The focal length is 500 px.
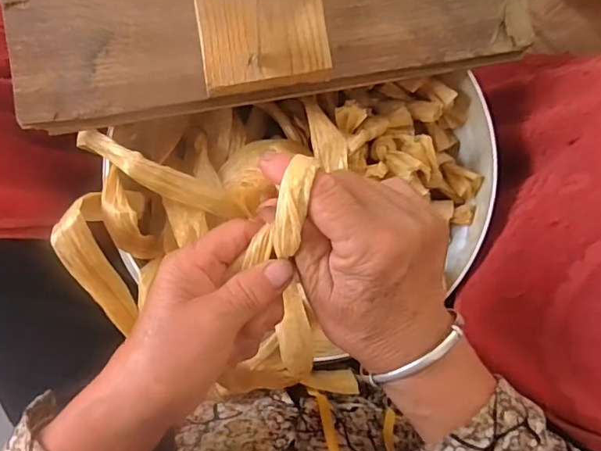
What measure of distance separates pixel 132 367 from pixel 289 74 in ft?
0.750

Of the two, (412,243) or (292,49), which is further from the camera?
(292,49)

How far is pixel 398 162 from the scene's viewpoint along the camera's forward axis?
410 mm

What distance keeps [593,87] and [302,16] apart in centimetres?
21.5

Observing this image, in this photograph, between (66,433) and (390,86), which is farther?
(390,86)

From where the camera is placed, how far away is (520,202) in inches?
16.51

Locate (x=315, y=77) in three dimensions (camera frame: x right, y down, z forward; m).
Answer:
(0.007, -0.107, 0.368)

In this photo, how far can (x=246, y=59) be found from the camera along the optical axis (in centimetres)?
35.3

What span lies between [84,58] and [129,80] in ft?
0.121

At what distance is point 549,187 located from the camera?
39.5cm

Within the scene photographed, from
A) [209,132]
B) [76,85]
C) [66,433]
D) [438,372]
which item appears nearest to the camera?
[66,433]

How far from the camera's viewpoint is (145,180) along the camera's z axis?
352 mm

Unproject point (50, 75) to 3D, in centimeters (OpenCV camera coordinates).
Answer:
(-19.0, -11.4, 35.2)

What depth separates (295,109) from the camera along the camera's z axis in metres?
0.446

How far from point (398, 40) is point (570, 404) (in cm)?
27.5

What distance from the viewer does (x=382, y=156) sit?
0.423m

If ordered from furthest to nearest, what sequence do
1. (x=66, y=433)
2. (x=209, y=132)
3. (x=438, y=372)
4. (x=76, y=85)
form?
(x=209, y=132)
(x=76, y=85)
(x=438, y=372)
(x=66, y=433)

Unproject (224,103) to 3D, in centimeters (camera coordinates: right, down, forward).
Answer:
(-6.1, -9.4, 37.9)

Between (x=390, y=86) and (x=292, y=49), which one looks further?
(x=390, y=86)

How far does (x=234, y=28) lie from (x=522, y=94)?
0.858ft

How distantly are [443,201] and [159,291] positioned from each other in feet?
0.916

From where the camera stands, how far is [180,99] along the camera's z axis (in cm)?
36.5

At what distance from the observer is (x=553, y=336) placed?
0.352 meters
